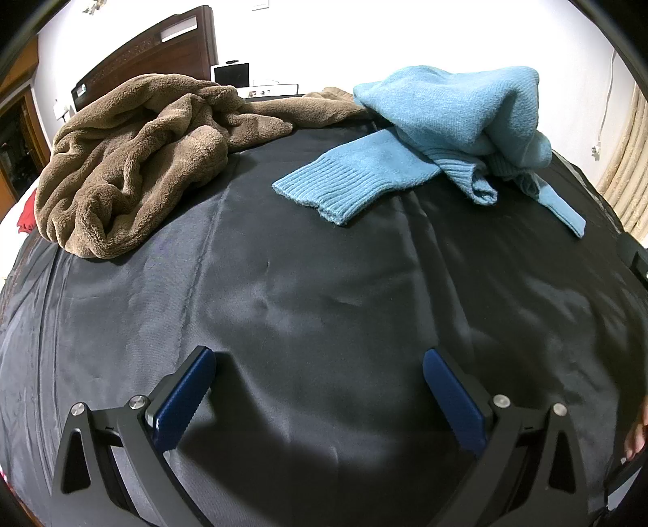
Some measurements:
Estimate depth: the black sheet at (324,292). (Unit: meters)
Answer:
0.136 m.
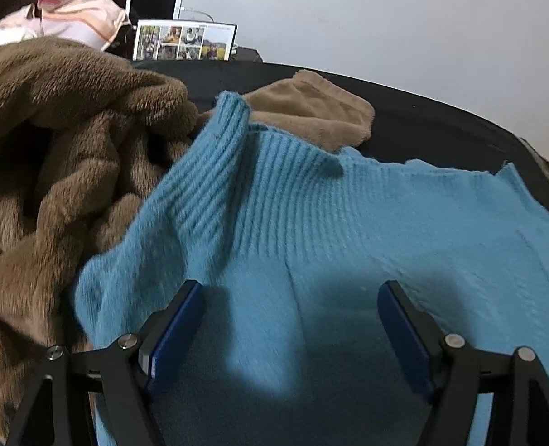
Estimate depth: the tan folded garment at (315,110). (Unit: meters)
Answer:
0.255 m.
